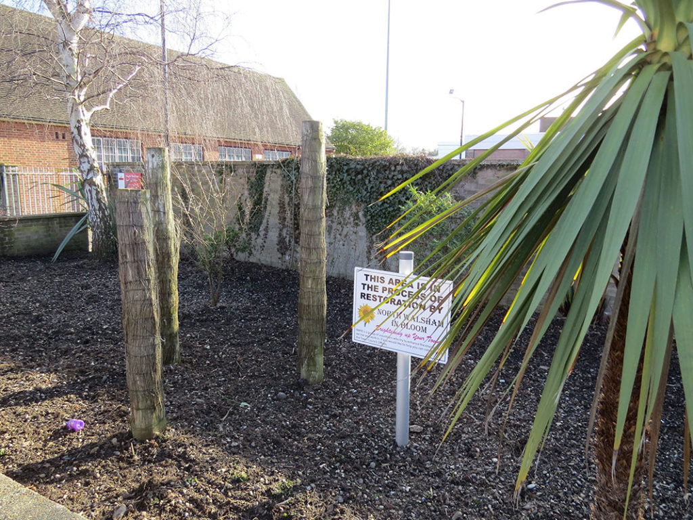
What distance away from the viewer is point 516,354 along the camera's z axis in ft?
14.3

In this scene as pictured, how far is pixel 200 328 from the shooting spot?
505 centimetres

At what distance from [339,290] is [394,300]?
3527 millimetres

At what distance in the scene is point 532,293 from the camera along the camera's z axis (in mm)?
1234

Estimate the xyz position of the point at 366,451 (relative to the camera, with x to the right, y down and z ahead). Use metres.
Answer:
(0.12, 1.14, 2.88)

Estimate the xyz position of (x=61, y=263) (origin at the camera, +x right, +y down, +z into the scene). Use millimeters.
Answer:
(-4925, 64, 8352)

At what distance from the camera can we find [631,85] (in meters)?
1.16

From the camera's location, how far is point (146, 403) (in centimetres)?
285

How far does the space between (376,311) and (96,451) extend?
1.82 m

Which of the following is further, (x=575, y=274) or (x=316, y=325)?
(x=316, y=325)

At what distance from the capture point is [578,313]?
1.02 meters

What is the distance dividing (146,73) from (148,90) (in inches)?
11.5

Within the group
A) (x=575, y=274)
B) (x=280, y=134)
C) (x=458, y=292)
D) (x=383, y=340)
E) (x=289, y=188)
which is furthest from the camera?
(x=280, y=134)

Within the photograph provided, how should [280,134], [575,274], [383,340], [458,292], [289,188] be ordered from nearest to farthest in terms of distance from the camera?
[575,274] < [458,292] < [383,340] < [289,188] < [280,134]

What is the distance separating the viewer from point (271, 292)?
255 inches

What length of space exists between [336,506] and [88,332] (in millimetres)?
3579

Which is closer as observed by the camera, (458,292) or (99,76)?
(458,292)

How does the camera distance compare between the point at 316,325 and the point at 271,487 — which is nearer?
the point at 271,487

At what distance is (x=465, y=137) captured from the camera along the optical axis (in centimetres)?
3112

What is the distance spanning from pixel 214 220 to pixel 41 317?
214cm

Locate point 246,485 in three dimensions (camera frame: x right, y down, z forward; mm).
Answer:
(-520, 1172, 2520)

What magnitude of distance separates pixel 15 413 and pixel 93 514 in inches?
54.7

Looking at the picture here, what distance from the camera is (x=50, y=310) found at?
558 cm
